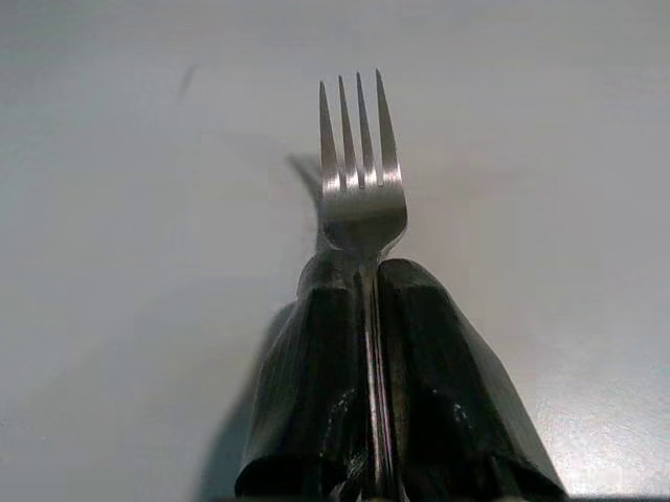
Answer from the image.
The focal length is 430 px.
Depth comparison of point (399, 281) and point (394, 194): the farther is point (394, 194).
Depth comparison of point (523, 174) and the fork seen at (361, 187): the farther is point (523, 174).
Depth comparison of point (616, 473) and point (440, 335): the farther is point (616, 473).
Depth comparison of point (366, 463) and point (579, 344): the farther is point (579, 344).
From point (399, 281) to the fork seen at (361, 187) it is 1.9 in.
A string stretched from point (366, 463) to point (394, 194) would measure 3.0 in.
